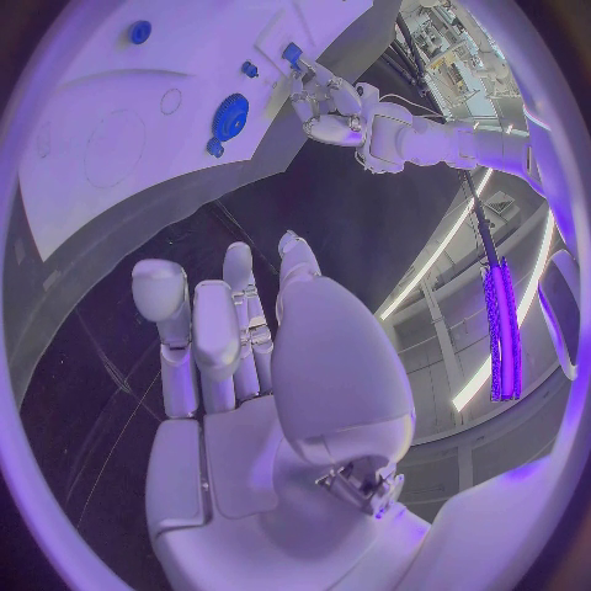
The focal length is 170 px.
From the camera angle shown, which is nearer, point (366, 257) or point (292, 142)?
point (292, 142)

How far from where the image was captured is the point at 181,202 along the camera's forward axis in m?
0.239

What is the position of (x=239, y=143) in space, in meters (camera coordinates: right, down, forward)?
(-0.096, -0.230, 0.257)

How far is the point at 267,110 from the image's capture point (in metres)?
0.238

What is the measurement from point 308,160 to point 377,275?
68.0 cm

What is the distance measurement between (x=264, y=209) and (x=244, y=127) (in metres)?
0.651

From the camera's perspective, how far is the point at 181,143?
146 mm

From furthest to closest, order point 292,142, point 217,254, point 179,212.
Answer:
point 217,254 → point 292,142 → point 179,212

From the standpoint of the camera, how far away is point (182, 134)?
138 millimetres

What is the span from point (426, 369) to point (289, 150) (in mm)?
2655

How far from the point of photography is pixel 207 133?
0.561 feet

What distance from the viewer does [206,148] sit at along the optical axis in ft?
0.629

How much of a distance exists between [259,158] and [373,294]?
3.176 feet

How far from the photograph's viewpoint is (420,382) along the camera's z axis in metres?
1.830

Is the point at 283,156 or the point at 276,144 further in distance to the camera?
the point at 283,156

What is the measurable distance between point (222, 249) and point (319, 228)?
21.14 inches

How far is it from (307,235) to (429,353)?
7.661 ft

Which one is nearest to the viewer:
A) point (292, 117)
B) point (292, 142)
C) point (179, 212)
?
point (179, 212)

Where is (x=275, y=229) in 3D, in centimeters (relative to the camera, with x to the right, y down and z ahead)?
(-8.5, -29.4, 90.9)

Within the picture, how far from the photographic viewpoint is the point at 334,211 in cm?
81.7

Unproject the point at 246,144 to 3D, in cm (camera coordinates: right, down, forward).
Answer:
(-8.9, -24.7, 28.2)

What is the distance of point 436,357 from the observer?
5.640 feet

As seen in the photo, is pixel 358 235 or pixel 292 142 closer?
pixel 292 142
